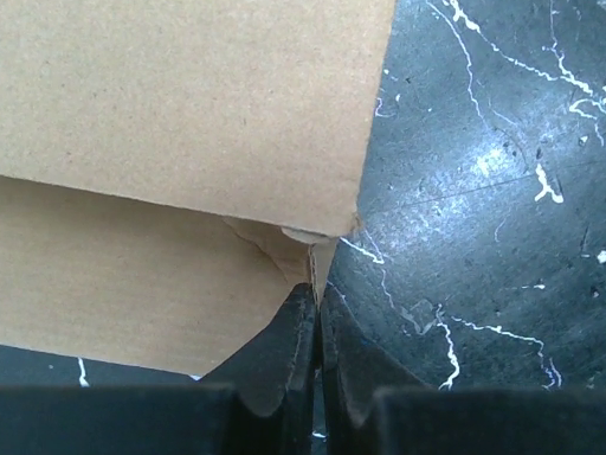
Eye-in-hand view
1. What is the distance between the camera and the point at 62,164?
10.8 centimetres
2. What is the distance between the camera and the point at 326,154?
10.9 centimetres
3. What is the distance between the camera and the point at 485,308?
18.2 centimetres
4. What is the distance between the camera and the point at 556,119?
17.0 centimetres
